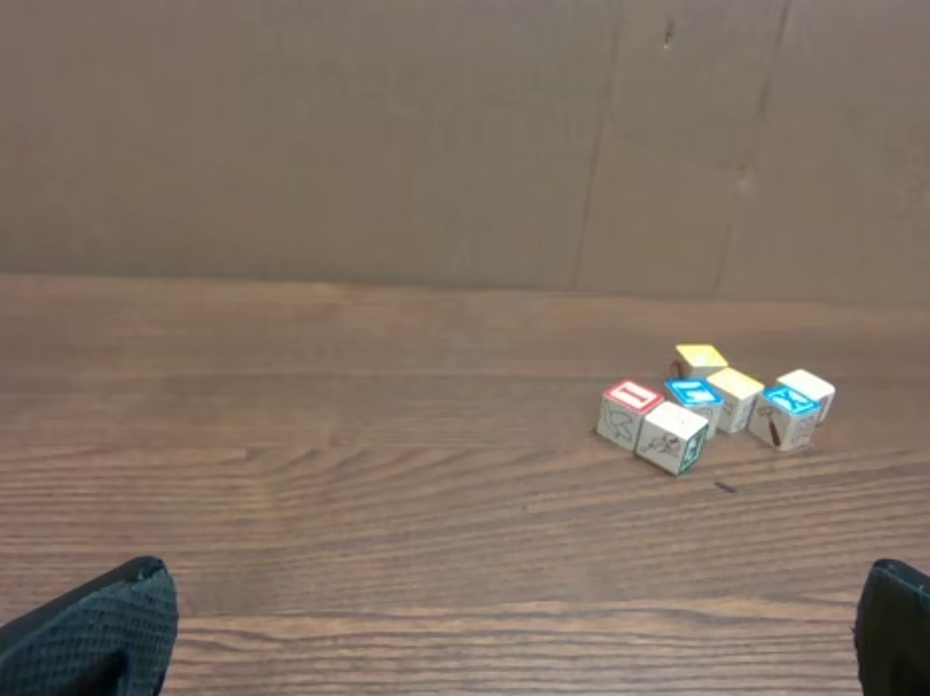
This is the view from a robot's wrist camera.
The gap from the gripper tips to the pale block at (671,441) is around 31.5 centimetres.
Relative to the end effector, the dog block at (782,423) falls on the right.
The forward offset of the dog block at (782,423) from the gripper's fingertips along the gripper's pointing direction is 29.8 centimetres.
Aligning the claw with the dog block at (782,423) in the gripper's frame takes 18.2 centimetres right and 15.2 centimetres down.
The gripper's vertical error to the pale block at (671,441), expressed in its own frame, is 14.3 centimetres down.
